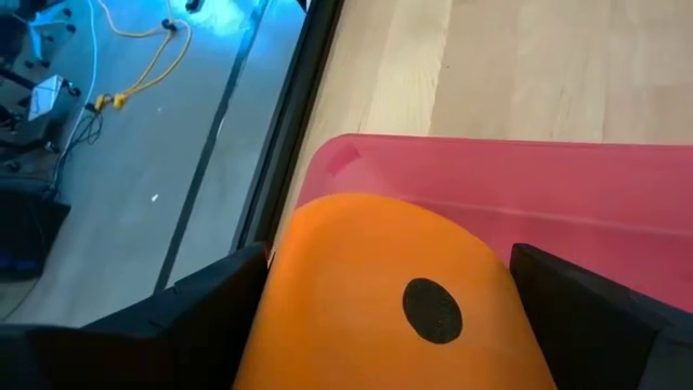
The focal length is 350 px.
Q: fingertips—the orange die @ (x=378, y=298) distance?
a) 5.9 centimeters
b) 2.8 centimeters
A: b)
